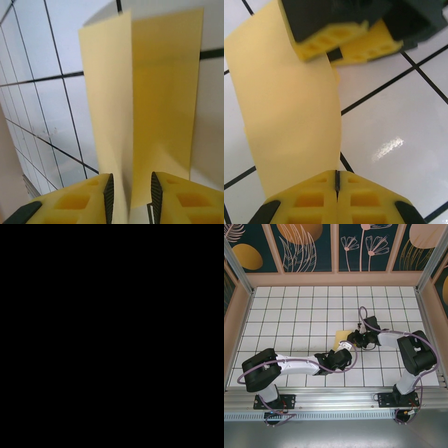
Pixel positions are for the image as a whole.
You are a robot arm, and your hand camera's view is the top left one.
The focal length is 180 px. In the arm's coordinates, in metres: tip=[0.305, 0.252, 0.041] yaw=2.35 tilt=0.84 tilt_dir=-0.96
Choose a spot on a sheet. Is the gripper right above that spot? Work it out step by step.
Sheet: at (164, 103)
Where the gripper would land: (160, 164)
Gap right in the picture ~ 0.000 m
Gap up in the picture ~ 0.037 m
Picture right, in the arm's axes = (cos(yaw), sin(yaw)) = (cos(2.35), sin(2.35)) = (-0.703, 0.711)
Picture up, in the arm's axes = (-sin(yaw), cos(yaw)) = (-0.711, -0.703)
Move = gap right * picture right + gap up * picture up = 0.000 * (-0.703, 0.711) + 0.037 * (-0.711, -0.703) = (-0.026, -0.026) m
Target = tip + move = (0.305, 0.252) + (-0.026, -0.026) = (0.279, 0.226) m
Distance to move = sqrt((-0.026)**2 + (-0.026)**2) = 0.037 m
Lined up (within 0.02 m)? 0.037 >= 0.02, so no
